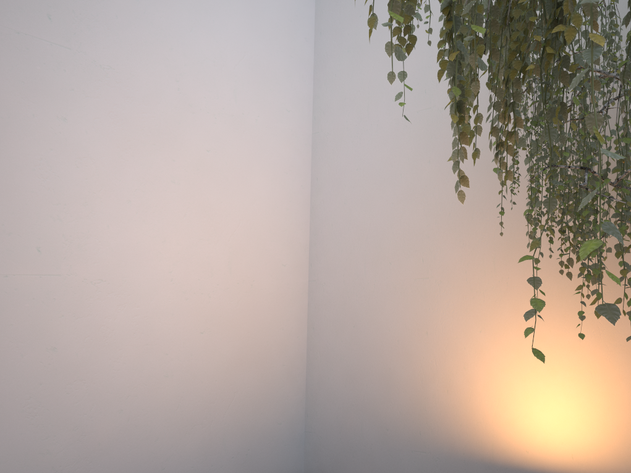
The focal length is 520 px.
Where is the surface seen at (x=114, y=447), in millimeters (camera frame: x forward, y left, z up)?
(2388, 784, -876)

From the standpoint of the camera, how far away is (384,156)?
2.87m

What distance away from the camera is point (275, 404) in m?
2.96

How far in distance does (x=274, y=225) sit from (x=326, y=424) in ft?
3.81

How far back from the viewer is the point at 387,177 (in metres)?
2.83

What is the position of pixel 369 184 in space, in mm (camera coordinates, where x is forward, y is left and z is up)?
(2921, -286, 289)

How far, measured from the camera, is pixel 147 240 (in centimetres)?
255

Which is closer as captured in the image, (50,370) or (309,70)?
(50,370)

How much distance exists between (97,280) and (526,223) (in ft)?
5.90

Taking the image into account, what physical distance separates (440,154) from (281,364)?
1433 mm

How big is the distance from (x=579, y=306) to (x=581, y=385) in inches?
13.3

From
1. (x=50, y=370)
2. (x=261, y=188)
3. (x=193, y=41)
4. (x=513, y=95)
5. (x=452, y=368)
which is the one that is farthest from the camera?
(x=261, y=188)

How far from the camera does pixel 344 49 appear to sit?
3.15m

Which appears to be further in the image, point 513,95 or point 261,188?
point 261,188

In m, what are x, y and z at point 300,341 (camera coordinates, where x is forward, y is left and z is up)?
(3.11, 0.08, -0.61)

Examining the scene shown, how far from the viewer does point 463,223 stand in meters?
2.46

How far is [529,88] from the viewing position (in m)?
1.39

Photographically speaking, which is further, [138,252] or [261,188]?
[261,188]

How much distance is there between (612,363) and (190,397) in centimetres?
192

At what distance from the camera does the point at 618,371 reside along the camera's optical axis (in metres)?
1.86

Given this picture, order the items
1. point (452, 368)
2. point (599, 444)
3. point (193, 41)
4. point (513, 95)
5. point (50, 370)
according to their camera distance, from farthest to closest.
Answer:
1. point (193, 41)
2. point (452, 368)
3. point (50, 370)
4. point (599, 444)
5. point (513, 95)

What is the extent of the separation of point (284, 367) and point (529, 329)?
7.41 feet

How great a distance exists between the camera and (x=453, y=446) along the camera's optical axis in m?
2.38
